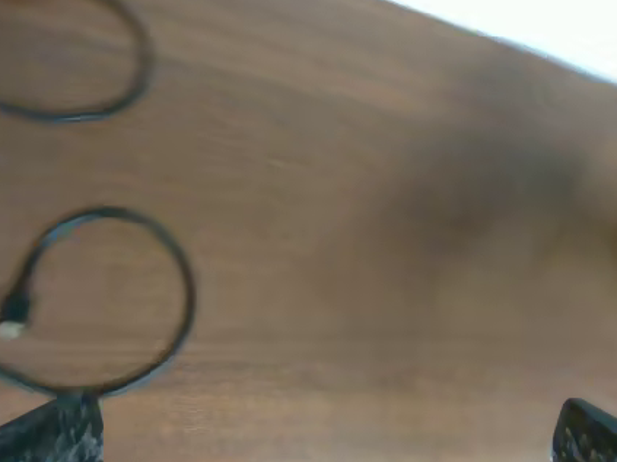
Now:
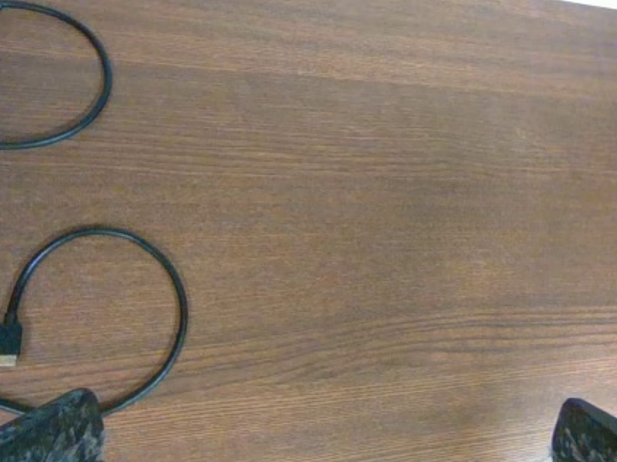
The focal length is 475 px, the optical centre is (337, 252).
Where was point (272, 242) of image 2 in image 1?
[282, 250]
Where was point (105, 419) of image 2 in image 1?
[102, 405]
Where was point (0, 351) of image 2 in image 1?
[6, 320]
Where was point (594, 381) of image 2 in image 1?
hidden
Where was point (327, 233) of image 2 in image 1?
[335, 249]
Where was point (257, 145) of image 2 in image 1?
[279, 154]
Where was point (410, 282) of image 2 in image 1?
[407, 306]
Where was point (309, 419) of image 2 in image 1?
[298, 426]
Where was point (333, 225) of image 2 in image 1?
[342, 241]
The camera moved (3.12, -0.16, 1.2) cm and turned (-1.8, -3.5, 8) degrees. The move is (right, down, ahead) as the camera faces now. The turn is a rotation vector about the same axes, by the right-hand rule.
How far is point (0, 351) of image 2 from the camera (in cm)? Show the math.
Same point in image 1: (6, 320)
Lens distortion: small
Corrected for the turn = (6, 320) rotated by (1.8, 3.5, -8) degrees = (60, 344)
Disparity in x = 60 - 0 = 60 px
Pixels from centre = 60 - 337 = -277 px
Depth = (focal length * move right - pixels from centre * move ahead) / disparity = (475 * 3.12 - (-277) * 1.2) / 60 = (1482 - (-332.4)) / 60 = 1814.4 / 60 = 30.2 cm
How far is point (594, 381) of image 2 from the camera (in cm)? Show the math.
Same point in image 1: hidden, so can't triangulate
Depth by eye ~ 43.3 cm
